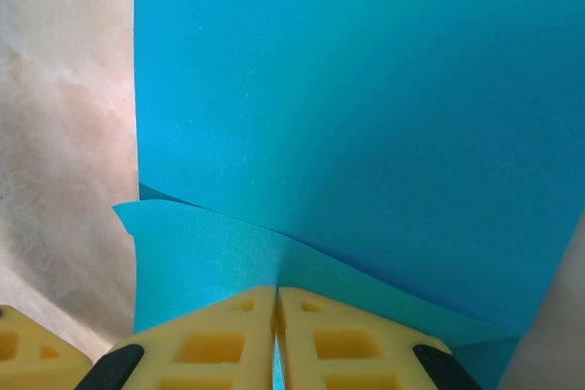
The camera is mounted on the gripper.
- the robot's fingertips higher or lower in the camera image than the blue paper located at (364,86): lower
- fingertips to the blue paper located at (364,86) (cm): 5.6
